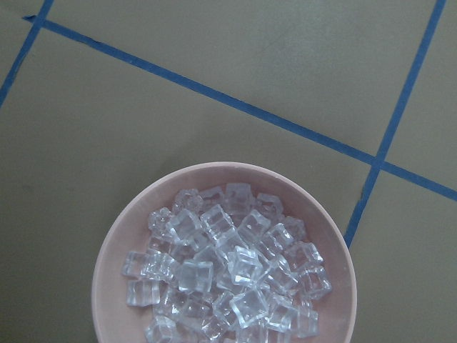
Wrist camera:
Quick check: the ice at (194, 274) wider than 7 centimetres? Answer yes or no.
Answer:
No.
what depth is the pink bowl at (119, 323) at
(Unit: cm) No need to be exact.
Answer:
28
